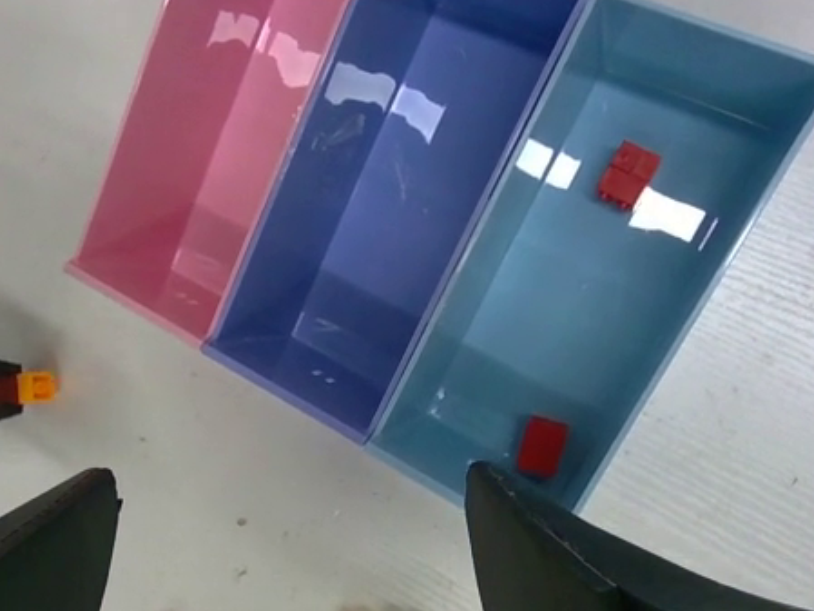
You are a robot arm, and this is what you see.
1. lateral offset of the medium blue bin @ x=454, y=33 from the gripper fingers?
Measured sideways from the fingers, the position of the medium blue bin @ x=454, y=33 is 2.5 inches right.
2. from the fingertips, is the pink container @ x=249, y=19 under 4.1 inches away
no
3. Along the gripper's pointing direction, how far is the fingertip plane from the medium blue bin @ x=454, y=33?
Only counting the approach direction, the medium blue bin @ x=454, y=33 is forward of the fingertip plane by 8.8 inches.
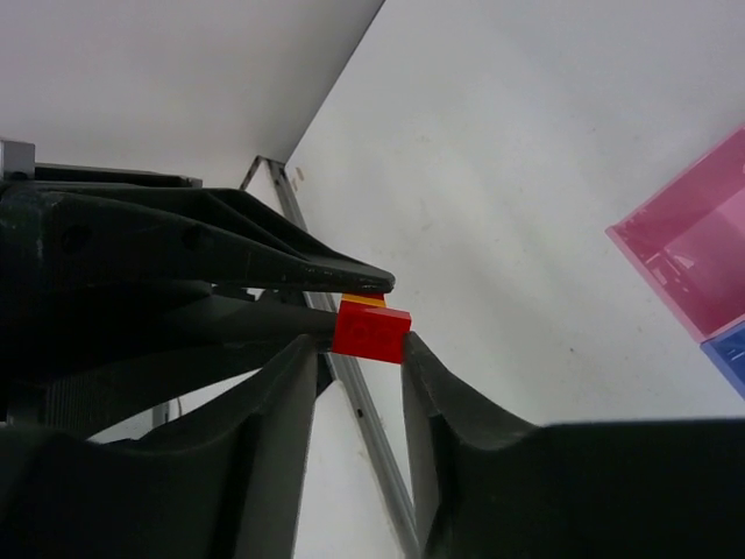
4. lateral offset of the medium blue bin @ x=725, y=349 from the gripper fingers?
Measured sideways from the fingers, the position of the medium blue bin is 6.6 inches right.
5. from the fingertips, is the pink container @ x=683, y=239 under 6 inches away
no
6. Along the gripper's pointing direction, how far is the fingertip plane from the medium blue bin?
Only counting the approach direction, the medium blue bin is forward of the fingertip plane by 1.2 inches.
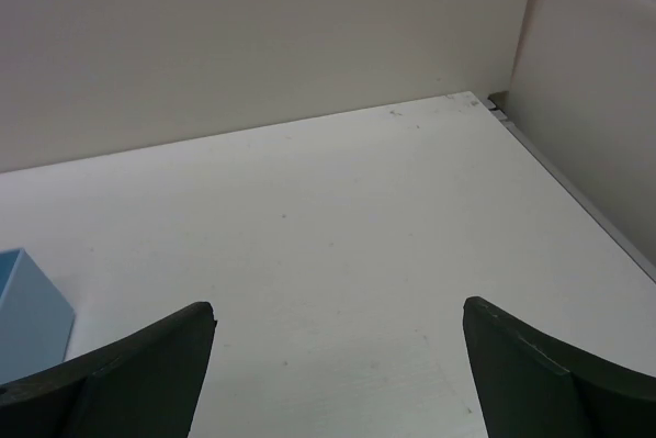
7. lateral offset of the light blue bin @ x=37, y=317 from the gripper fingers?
Measured sideways from the fingers, the position of the light blue bin is 7.9 inches left.
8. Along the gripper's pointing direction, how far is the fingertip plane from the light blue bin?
Only counting the approach direction, the light blue bin is forward of the fingertip plane by 2.7 inches.
